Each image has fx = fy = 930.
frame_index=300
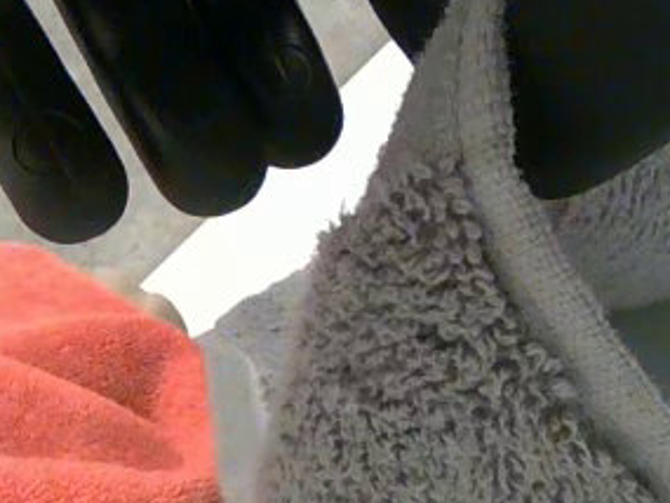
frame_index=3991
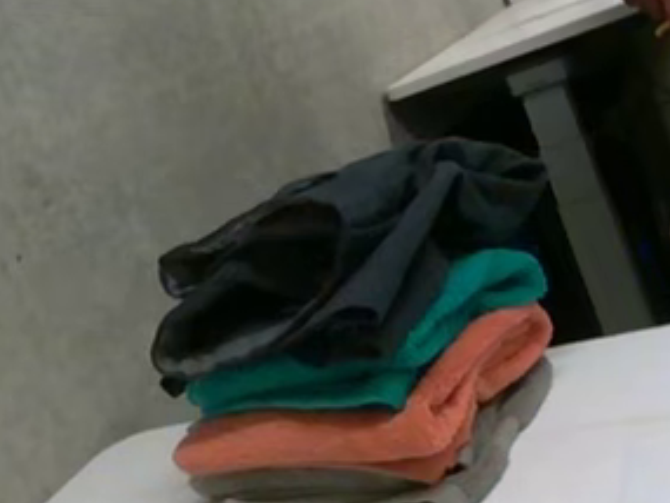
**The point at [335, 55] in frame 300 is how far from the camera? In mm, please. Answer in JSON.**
{"value_mm": 718}

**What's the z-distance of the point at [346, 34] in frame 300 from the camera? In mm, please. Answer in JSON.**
{"value_mm": 719}

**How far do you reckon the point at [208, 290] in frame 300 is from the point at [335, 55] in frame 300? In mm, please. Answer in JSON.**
{"value_mm": 252}

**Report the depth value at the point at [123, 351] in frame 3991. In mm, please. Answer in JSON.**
{"value_mm": 990}

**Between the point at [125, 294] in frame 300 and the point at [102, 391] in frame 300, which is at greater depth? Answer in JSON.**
{"value": "point at [125, 294] in frame 300"}

